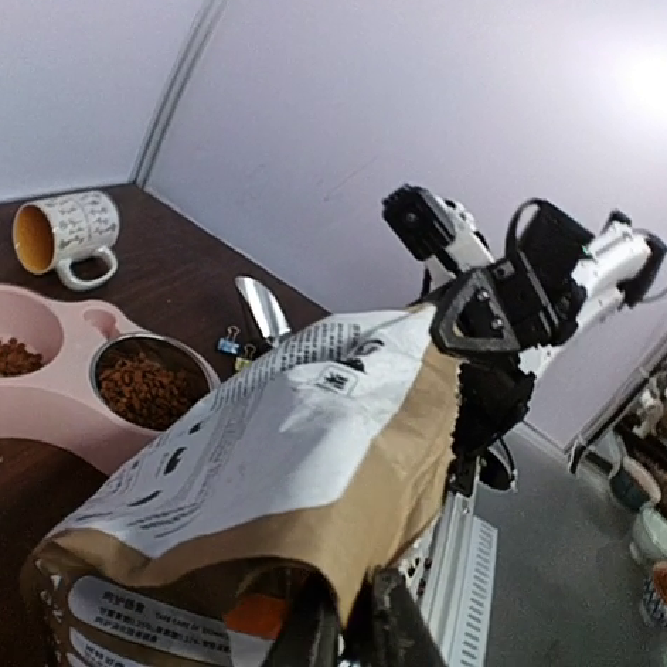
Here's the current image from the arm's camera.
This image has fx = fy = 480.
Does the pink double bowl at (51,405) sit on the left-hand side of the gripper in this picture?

yes

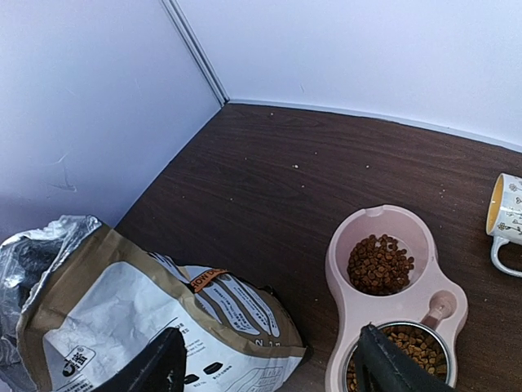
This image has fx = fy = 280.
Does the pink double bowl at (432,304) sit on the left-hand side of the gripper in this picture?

no

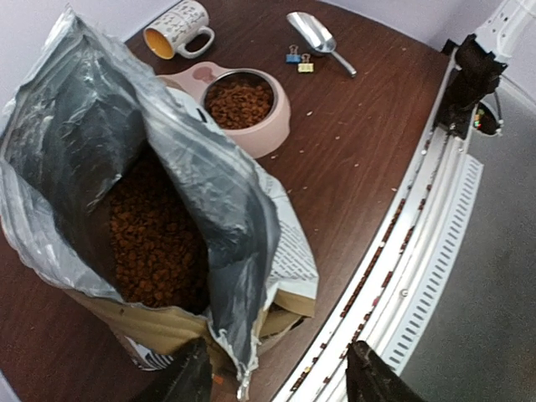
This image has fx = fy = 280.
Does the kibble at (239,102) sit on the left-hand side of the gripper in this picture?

yes

